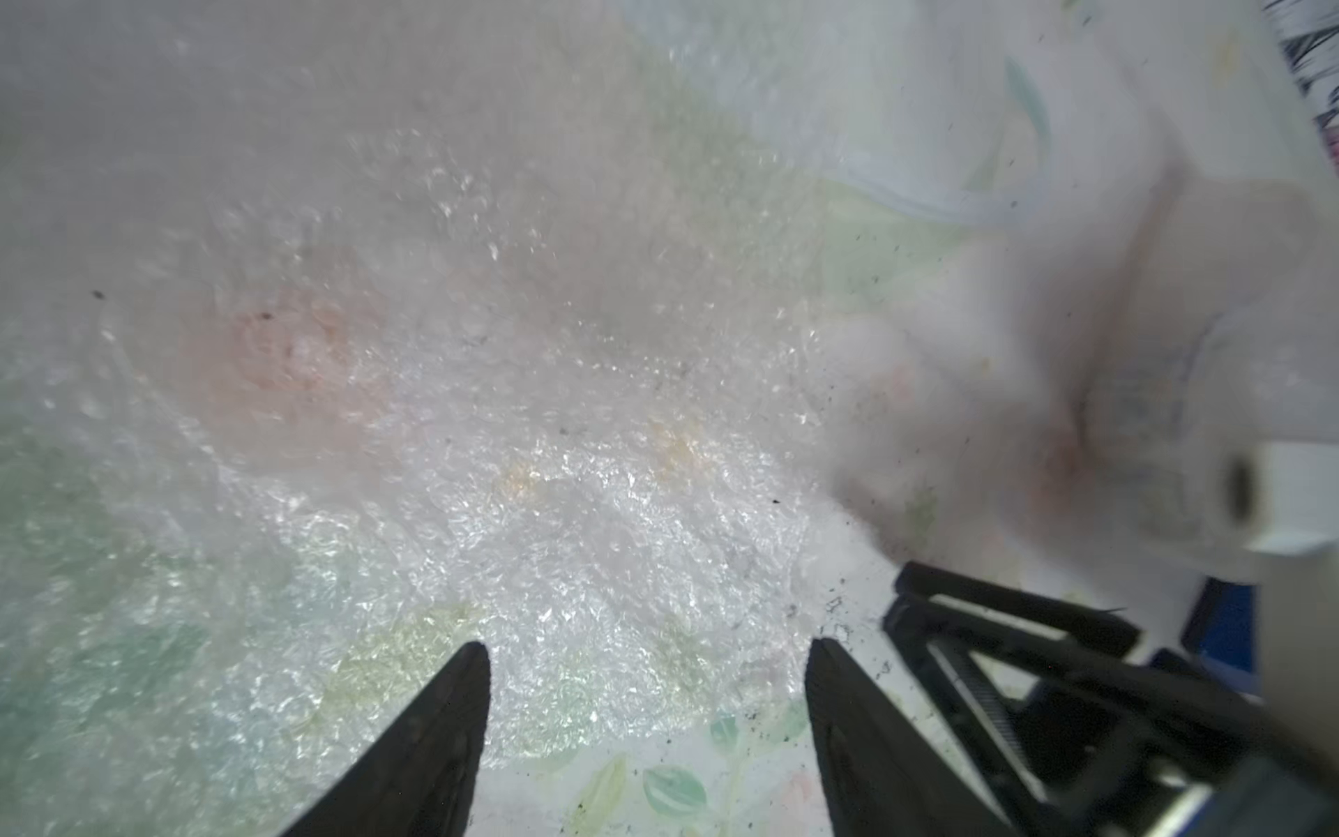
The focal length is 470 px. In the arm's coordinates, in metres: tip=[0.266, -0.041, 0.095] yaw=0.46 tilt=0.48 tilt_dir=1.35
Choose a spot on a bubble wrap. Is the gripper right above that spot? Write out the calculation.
Bubble wrap: pixel (579, 508)
Going straight down, the gripper lands at: (588, 530)
Gap right in the picture ≈ -0.003 m
Gap up in the picture ≈ 0.008 m
Picture right, in the arm's axes = (cos(yaw), sin(yaw)) = (cos(0.46), sin(0.46)) = (0.896, 0.444)
Picture up, in the arm's axes = (-sin(yaw), cos(yaw)) = (-0.444, 0.896)
Move = gap right × picture right + gap up × picture up = -0.003 × (0.896, 0.444) + 0.008 × (-0.444, 0.896) = (-0.006, 0.006) m
New position = tip + move = (0.266, -0.041) + (-0.006, 0.006) = (0.260, -0.035) m
Distance to move = √((-0.006)² + 0.006²) = 0.008 m
Lined up (within 0.02 m)? 0.008 < 0.02, so yes
